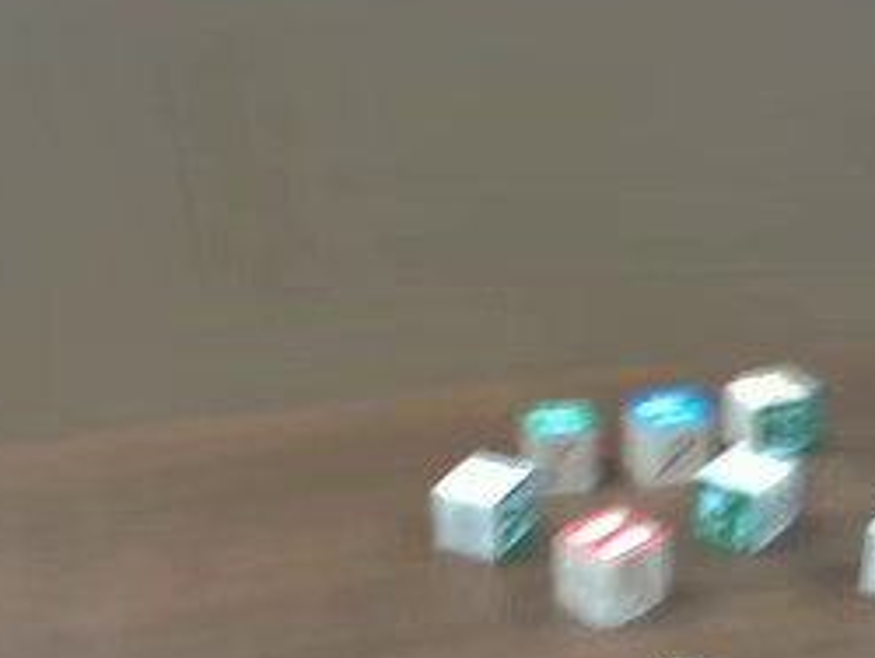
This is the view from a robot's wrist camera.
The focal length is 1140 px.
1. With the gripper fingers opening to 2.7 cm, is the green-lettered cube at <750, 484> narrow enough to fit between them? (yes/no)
no
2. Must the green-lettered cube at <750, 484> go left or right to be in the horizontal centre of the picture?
left
